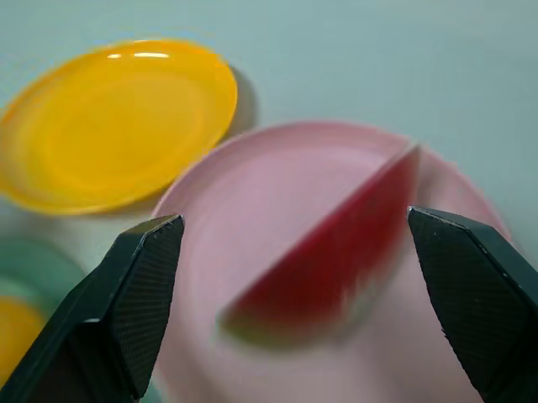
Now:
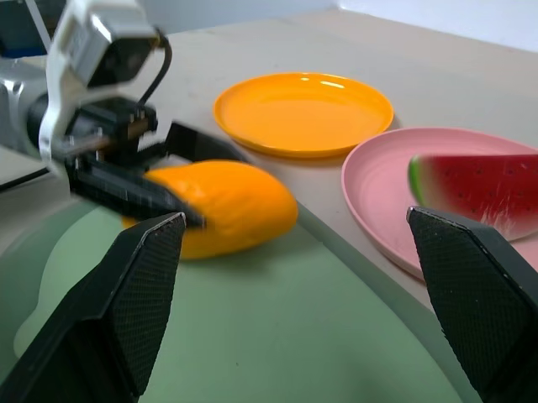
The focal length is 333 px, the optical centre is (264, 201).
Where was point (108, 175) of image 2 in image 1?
out of view
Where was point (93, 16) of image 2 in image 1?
out of view
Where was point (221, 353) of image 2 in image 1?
out of view
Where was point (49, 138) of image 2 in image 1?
out of view
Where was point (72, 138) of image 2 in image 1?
out of view
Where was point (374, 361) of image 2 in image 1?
out of view
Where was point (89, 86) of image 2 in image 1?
out of view
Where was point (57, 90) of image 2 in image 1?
out of view
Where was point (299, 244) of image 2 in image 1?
hidden
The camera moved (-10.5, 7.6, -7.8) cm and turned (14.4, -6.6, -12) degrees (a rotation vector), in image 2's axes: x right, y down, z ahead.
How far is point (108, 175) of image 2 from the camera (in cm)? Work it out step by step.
Match in image 1: out of view, so can't triangulate
Depth ~ 17.6 cm
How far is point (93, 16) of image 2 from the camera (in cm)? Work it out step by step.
Match in image 1: out of view, so can't triangulate
Depth ~ 16.4 cm
